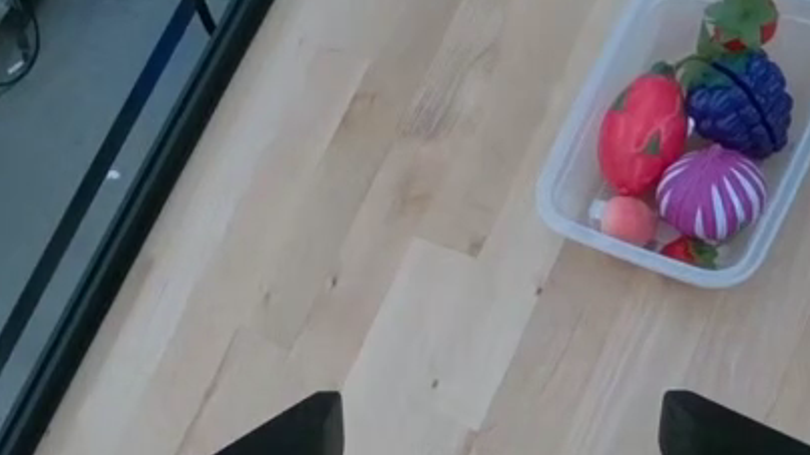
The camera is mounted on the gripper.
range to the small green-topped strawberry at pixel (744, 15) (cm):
33.0
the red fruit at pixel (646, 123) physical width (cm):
6.1
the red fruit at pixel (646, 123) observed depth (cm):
34.9
